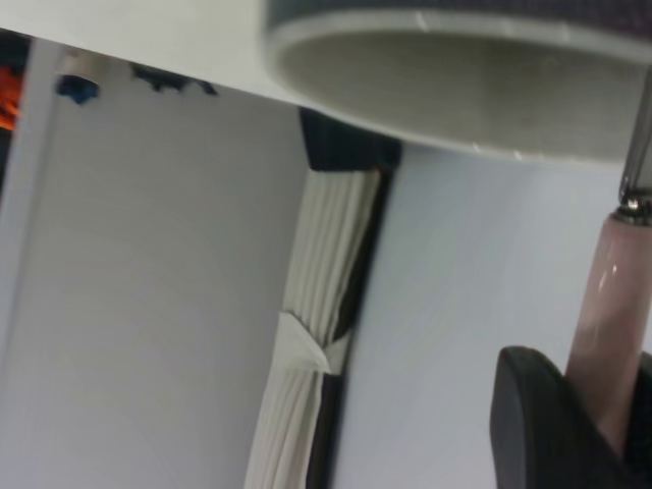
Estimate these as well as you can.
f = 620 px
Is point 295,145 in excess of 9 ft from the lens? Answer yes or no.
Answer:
no
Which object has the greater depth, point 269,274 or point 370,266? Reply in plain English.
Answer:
Point 269,274 sits farther back.
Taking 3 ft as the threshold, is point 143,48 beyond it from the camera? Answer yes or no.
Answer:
no
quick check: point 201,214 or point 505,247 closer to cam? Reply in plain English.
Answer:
Point 505,247 is closer.
